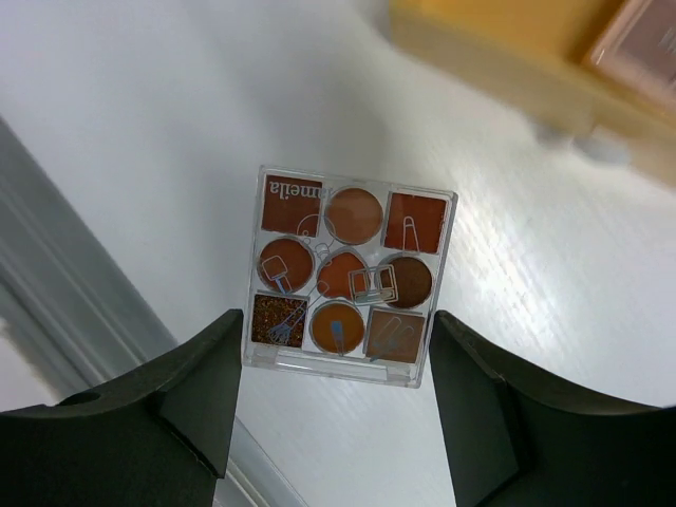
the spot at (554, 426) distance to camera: 0.061 m.
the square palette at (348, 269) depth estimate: 0.133 m.
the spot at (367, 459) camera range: 0.236 m.
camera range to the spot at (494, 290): 0.208 m.
